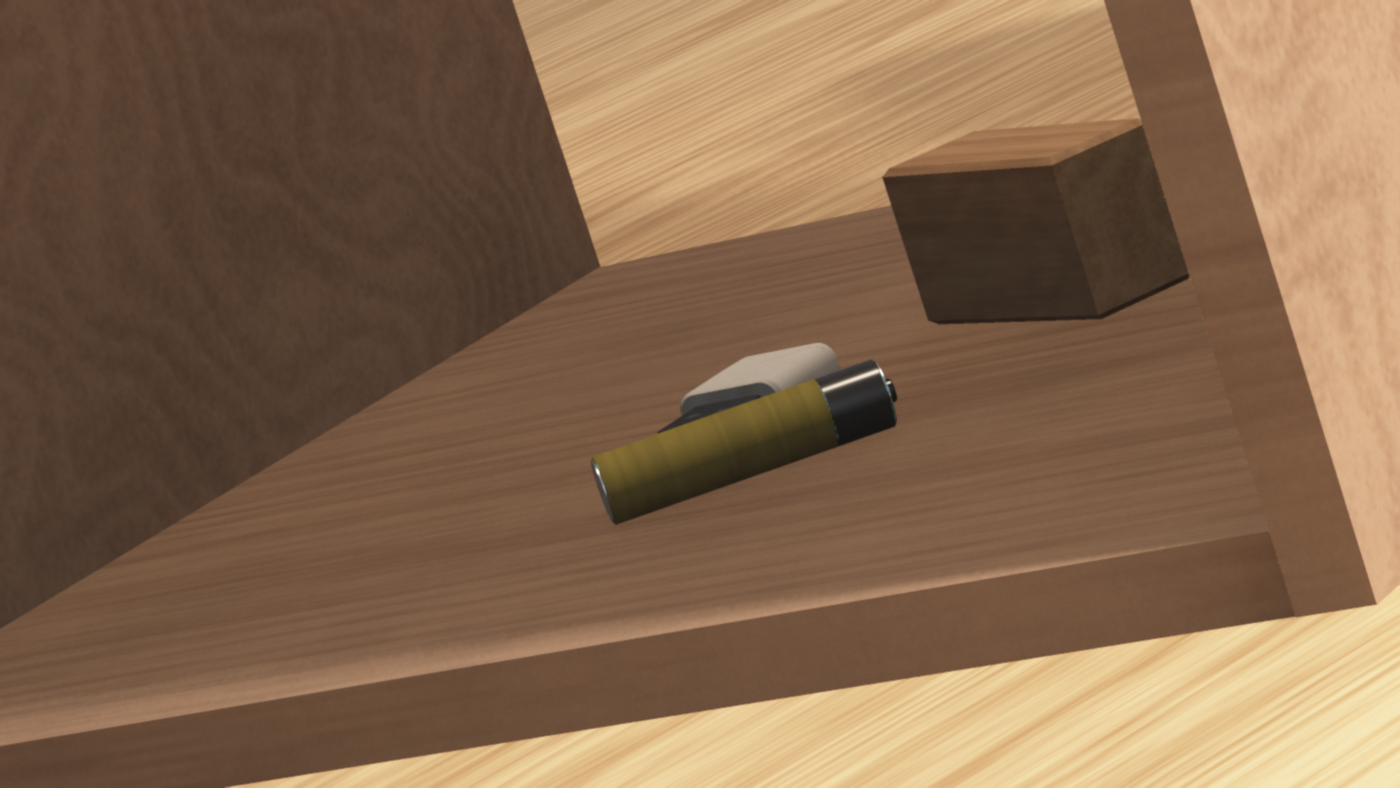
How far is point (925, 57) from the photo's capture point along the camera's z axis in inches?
51.32

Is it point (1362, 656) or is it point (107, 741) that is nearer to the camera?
point (1362, 656)

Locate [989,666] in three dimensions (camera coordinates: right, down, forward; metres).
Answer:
(0.037, 0.035, 0.774)

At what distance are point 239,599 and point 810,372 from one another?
93 millimetres

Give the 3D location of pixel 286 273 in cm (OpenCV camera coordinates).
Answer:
(-7.0, -2.0, 102.3)

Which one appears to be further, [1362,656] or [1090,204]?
[1090,204]

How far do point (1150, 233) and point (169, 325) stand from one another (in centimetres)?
17.7

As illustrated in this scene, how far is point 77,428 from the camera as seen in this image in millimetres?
971

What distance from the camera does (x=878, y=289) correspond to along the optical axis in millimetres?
990

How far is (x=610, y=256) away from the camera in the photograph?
1.181 metres

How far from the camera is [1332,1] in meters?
0.758

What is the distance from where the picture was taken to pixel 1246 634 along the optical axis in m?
0.748

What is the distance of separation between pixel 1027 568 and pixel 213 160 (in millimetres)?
280

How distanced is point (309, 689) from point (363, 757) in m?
0.012

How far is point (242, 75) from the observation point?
1.022 m

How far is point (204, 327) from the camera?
3.289 ft

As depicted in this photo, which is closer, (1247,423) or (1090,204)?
(1247,423)
